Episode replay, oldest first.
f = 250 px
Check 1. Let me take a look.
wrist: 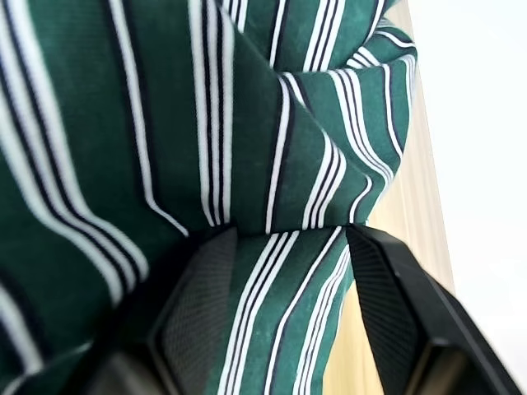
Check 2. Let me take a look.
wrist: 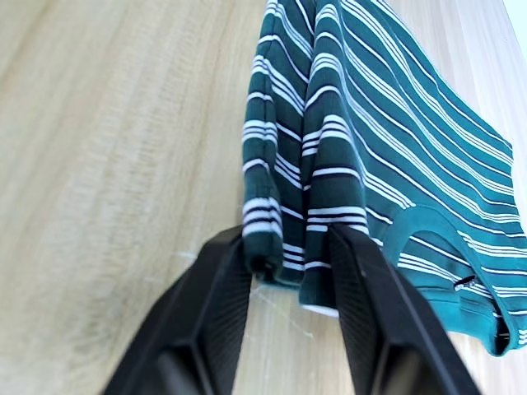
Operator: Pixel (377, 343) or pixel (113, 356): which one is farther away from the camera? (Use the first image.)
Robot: pixel (377, 343)
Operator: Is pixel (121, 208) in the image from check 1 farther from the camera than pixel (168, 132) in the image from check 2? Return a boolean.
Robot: false
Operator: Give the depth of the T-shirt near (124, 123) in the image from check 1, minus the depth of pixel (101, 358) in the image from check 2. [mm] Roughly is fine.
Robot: -21 mm
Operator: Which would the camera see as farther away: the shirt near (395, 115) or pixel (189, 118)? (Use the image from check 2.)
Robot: the shirt near (395, 115)
